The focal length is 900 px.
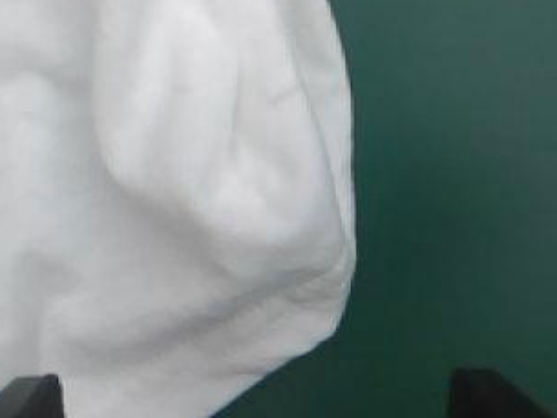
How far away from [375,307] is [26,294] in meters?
0.08

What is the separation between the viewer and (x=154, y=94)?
171 millimetres

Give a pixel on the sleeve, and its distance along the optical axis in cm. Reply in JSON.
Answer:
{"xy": [148, 170], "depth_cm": 17.2}

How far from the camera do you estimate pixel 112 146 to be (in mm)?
173

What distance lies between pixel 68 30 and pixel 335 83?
5.6 centimetres

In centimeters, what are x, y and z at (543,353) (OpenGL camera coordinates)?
(5.8, -3.2, -20.4)

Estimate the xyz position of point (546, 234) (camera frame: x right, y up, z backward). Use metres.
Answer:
(0.058, -0.006, -0.199)

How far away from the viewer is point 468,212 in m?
0.20

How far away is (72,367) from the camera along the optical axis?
20.2 centimetres

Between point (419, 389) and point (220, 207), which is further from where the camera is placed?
point (419, 389)

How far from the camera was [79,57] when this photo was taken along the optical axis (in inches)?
7.21

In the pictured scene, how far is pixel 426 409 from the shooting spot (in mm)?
207

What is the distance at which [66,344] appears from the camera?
0.20 metres

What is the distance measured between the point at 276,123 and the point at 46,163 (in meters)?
0.05

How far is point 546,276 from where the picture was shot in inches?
7.90

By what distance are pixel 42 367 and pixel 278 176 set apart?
0.07 metres
